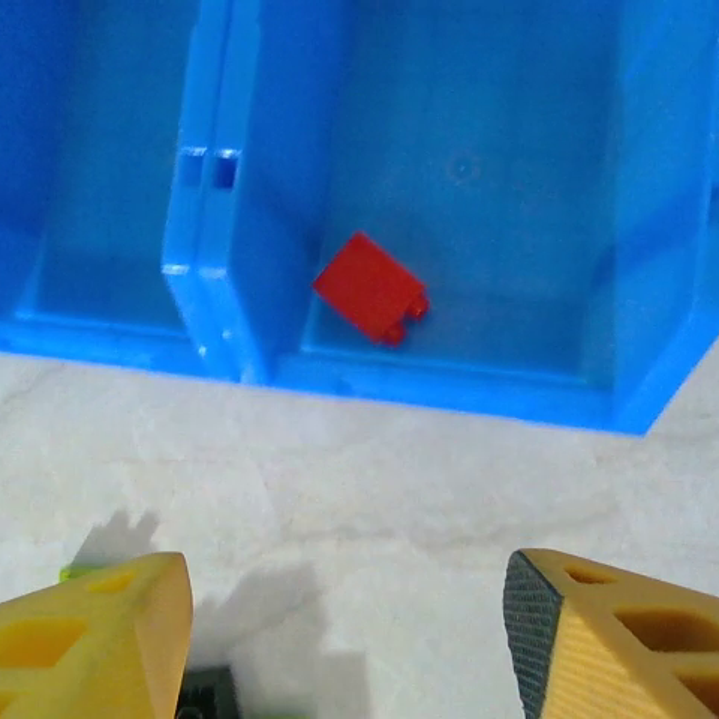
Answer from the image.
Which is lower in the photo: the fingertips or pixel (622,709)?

pixel (622,709)

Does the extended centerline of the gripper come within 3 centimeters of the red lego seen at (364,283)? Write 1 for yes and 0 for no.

1

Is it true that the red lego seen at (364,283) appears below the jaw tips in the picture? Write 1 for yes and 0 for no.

0

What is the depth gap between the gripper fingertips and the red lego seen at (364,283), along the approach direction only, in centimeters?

17.2

